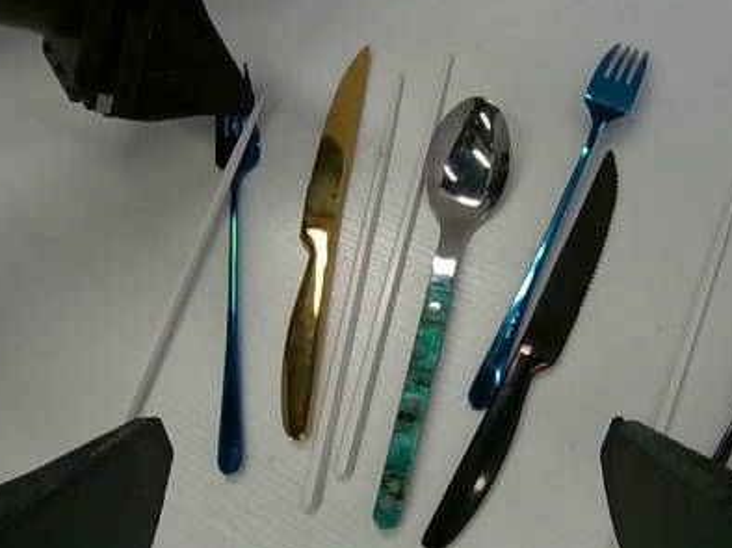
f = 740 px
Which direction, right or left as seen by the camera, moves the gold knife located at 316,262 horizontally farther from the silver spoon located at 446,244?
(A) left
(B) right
(A) left
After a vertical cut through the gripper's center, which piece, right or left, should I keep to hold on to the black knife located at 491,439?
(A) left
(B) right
(B) right
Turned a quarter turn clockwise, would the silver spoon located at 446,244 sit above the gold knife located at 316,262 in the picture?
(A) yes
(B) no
(B) no
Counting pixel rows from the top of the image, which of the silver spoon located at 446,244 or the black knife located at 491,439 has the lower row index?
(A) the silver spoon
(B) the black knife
(A) the silver spoon
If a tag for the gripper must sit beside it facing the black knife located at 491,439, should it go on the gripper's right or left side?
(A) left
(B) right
(B) right
